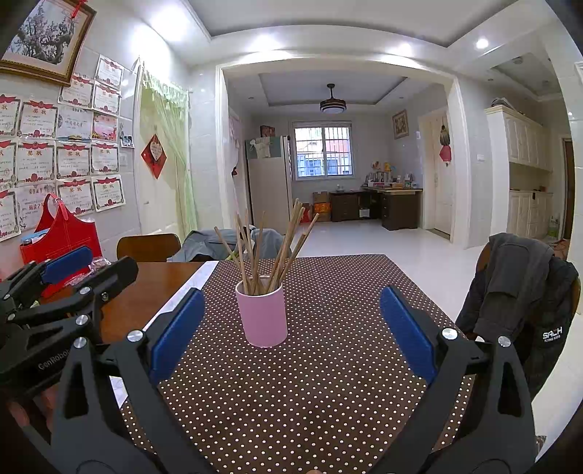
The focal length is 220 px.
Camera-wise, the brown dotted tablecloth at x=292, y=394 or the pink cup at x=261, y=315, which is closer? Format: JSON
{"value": "brown dotted tablecloth"}

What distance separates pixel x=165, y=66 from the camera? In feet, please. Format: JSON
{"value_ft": 4.9}

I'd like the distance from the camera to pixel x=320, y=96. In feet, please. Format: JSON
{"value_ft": 12.6}

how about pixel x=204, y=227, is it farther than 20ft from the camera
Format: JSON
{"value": false}

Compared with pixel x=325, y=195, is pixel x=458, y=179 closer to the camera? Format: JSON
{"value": true}

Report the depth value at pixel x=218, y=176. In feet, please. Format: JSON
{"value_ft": 7.4}

